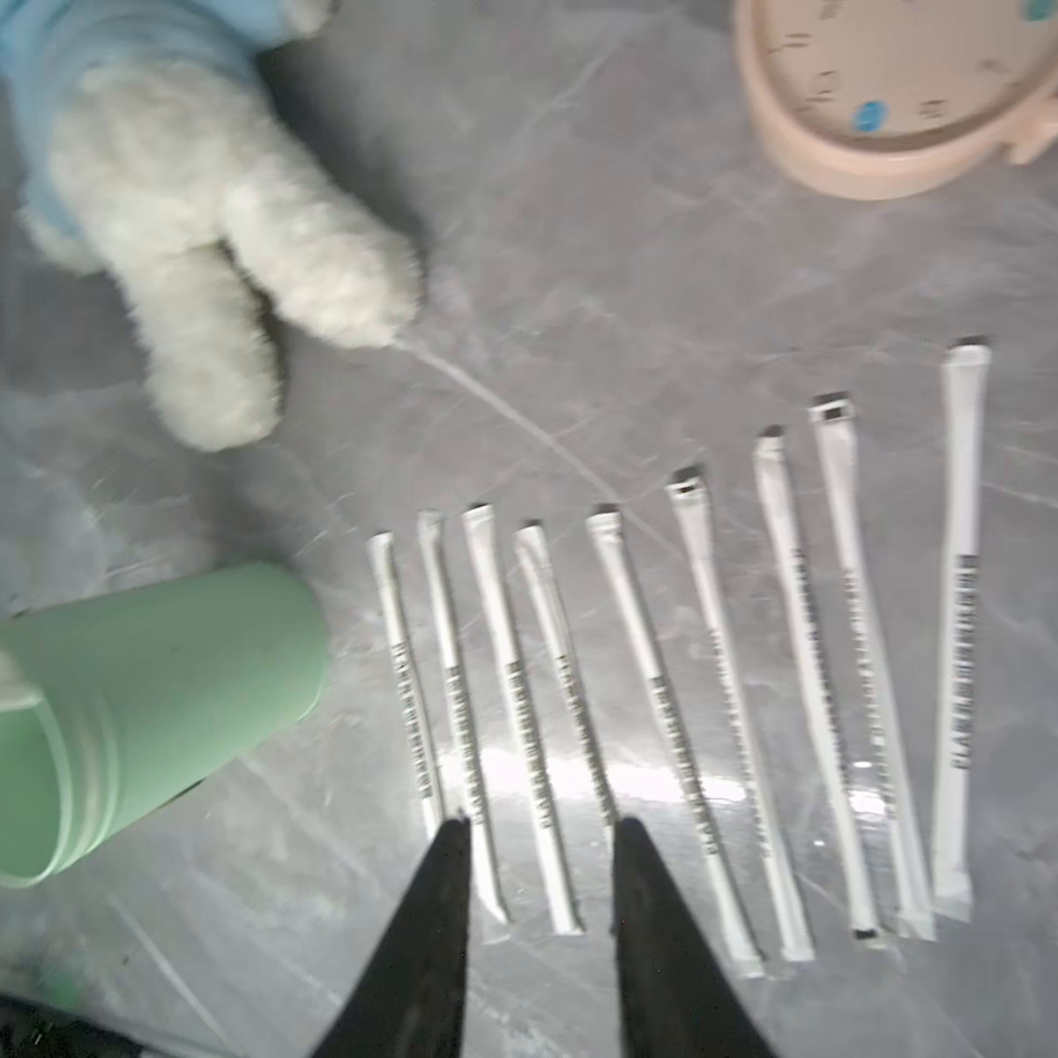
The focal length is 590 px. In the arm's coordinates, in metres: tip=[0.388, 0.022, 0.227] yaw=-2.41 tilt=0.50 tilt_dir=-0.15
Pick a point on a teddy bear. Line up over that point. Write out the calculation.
Teddy bear: at (175, 189)
Going straight down, the gripper lands at: (668, 584)
Error right in the image ≈ -0.229 m
Error up in the image ≈ 0.179 m
Image right, in the arm's axes = (cos(yaw), sin(yaw)) = (cos(-2.41), sin(-2.41)) = (-0.744, -0.668)
Image up, in the arm's axes = (-sin(yaw), cos(yaw)) = (0.668, -0.744)
Move = error right × image right + error up × image up = -0.229 × (-0.744, -0.668) + 0.179 × (0.668, -0.744) = (0.290, 0.020) m
Goal = tip + move = (0.388, 0.022) + (0.290, 0.020) = (0.678, 0.042) m
Length of the move = √(0.290² + 0.020²) = 0.291 m
Already lined up (within 0.02 m)? 0.291 ≥ 0.02, so no
